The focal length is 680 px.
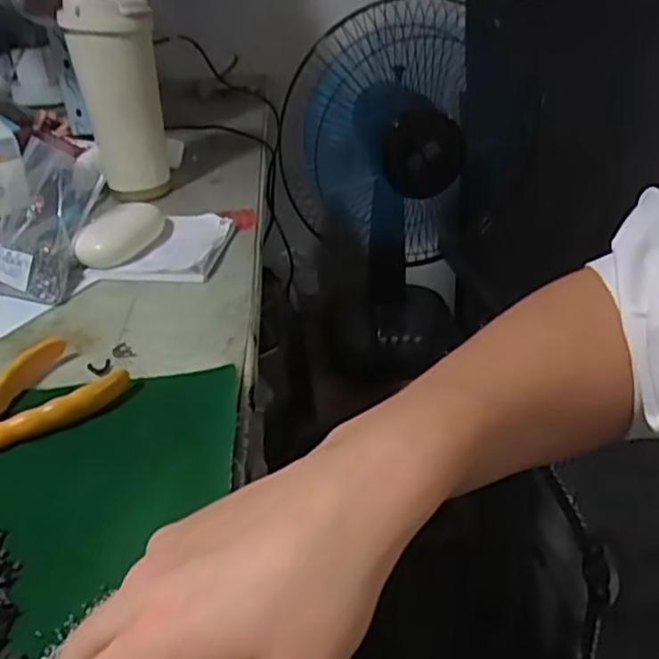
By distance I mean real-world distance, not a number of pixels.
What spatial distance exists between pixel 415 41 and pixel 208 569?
0.694 m

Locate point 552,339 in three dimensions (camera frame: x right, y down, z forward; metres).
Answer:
(0.096, 0.004, 0.293)

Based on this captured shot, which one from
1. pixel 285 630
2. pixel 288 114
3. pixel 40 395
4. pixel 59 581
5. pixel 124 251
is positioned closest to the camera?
pixel 285 630

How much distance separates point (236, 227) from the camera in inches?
25.65

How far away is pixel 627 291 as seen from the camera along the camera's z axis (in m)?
0.308

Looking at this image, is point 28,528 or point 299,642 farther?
point 28,528

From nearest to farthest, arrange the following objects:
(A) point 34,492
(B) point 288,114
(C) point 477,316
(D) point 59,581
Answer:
(D) point 59,581, (A) point 34,492, (B) point 288,114, (C) point 477,316

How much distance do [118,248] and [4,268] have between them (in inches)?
3.61

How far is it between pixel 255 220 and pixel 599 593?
57.6 cm

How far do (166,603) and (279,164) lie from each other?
70.8 centimetres

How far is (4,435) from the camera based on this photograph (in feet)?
1.276

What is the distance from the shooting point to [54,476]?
37.1 centimetres

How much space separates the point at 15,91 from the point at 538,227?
949 mm

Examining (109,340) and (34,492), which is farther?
(109,340)

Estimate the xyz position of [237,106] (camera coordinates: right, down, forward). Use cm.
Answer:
(-15.2, -36.8, 112.2)

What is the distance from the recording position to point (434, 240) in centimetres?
102.2

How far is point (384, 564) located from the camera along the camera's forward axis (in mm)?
223

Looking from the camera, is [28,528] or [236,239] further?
[236,239]

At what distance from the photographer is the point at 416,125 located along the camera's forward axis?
838 mm

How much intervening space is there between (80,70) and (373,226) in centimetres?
49.7

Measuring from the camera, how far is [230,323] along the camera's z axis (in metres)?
0.507

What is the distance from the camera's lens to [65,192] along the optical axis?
0.573 metres

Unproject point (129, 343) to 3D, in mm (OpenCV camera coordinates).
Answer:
(-144, 10, 491)
